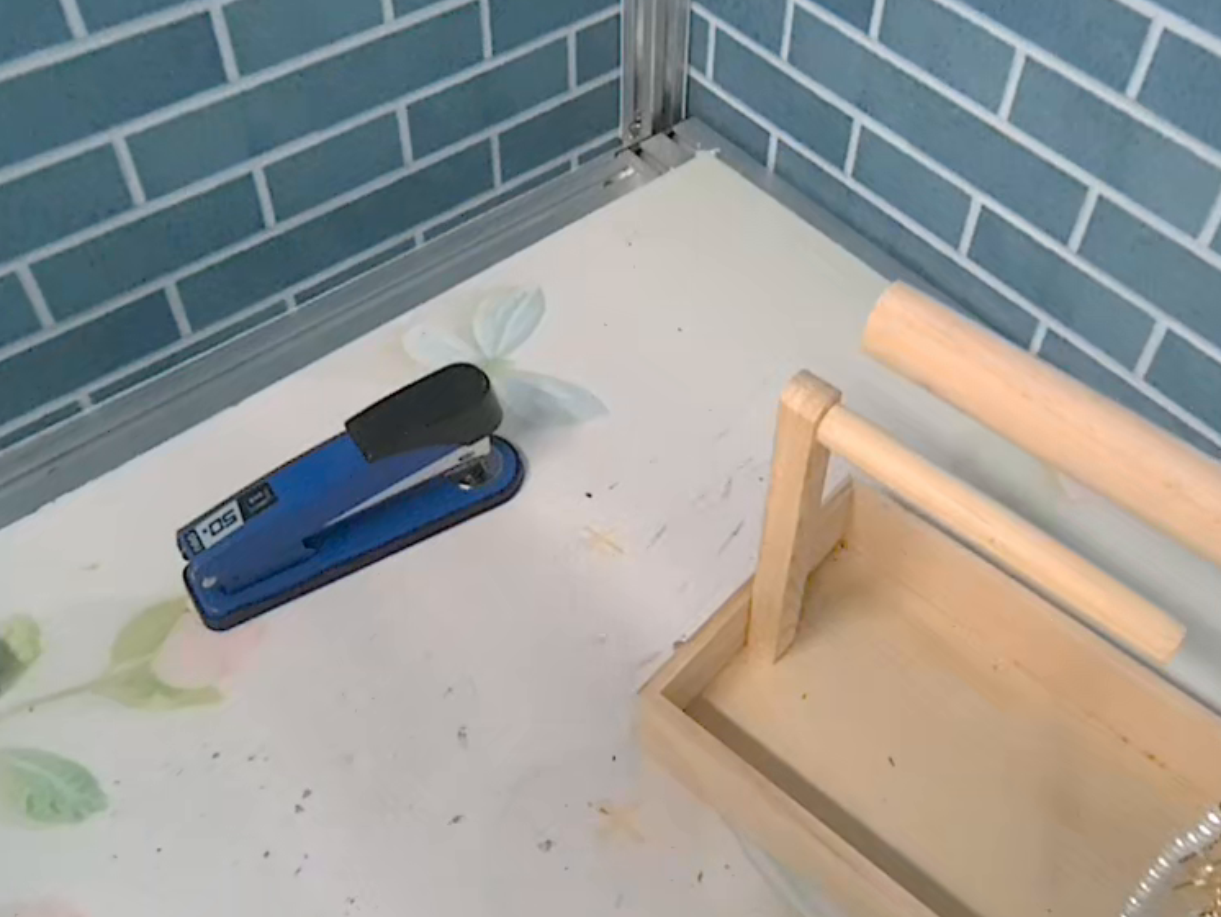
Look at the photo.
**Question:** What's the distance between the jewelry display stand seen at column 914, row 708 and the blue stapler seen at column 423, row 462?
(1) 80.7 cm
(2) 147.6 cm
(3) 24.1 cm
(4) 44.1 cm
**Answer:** 3

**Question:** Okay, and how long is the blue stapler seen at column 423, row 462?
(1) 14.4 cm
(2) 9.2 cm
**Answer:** 1

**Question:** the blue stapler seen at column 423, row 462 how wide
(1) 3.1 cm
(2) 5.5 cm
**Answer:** 2

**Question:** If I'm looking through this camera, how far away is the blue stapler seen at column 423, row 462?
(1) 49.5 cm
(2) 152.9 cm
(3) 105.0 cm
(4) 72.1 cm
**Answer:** 1

